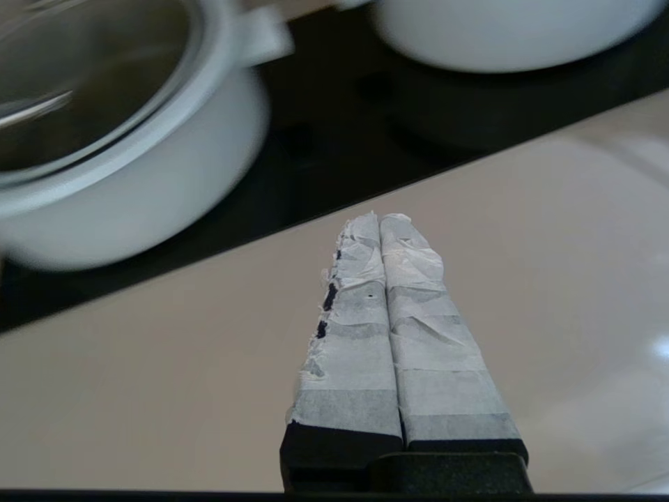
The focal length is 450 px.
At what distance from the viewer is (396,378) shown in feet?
0.287

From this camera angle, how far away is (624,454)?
0.881 feet

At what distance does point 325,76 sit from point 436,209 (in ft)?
0.850

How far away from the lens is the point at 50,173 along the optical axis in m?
0.350

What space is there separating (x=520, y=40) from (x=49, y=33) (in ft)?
1.662

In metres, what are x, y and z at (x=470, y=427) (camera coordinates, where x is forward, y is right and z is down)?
(0.075, 0.023, 0.030)

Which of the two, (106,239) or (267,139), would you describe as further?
(267,139)

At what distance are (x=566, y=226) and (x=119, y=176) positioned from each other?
14.38 inches

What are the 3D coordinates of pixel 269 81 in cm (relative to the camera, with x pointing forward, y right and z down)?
(58.3, -8.3, -21.6)

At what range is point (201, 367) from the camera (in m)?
0.358

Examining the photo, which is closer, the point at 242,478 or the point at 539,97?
the point at 242,478

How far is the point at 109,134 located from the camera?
0.362 meters

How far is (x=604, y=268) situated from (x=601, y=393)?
10.0cm

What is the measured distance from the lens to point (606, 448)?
27.2cm

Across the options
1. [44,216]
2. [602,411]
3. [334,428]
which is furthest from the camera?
[44,216]

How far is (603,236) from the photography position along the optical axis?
360 mm

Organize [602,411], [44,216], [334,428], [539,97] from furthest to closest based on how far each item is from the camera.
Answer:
1. [539,97]
2. [44,216]
3. [602,411]
4. [334,428]

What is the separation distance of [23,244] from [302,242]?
240 millimetres

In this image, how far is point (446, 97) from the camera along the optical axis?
0.494 m

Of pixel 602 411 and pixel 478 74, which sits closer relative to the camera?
pixel 602 411

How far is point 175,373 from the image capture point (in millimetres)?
359

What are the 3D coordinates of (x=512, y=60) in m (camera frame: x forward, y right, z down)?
(0.453, 0.179, -0.192)

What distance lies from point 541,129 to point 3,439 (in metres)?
0.540
